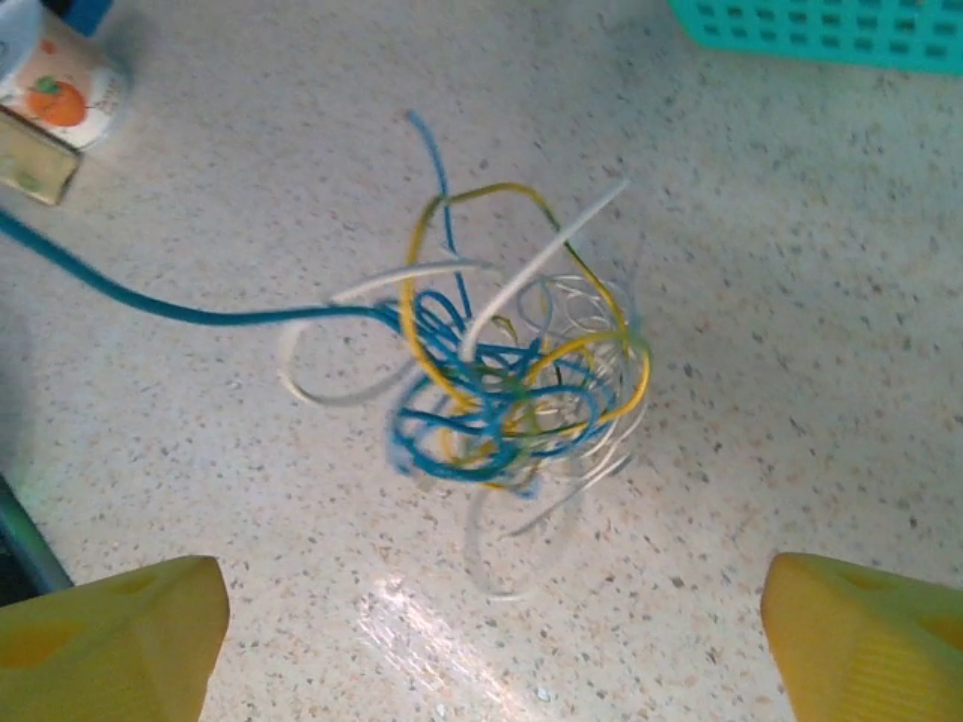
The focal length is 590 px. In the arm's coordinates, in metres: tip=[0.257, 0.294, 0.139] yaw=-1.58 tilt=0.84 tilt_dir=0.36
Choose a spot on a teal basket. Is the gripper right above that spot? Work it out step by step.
Teal basket: at (884, 33)
Going straight down, the gripper lands at: (629, 567)
Gap right in the picture ≈ 0.100 m
Gap up in the picture ≈ 0.165 m
Picture right, in the arm's axes = (cos(yaw), sin(yaw)) = (cos(-1.58), sin(-1.58)) = (-0.009, -1.000)
Picture up, in the arm's axes = (-sin(yaw), cos(yaw)) = (1.000, -0.009)
Move = gap right × picture right + gap up × picture up = 0.100 × (-0.009, -1.000) + 0.165 × (1.000, -0.009) = (0.164, -0.101) m
Target = tip + move = (0.257, 0.294) + (0.164, -0.101) = (0.421, 0.193) m
Distance to move = √(0.164² + (-0.101)²) = 0.193 m
Lined up (within 0.02 m)? 0.193 ≥ 0.02, so no
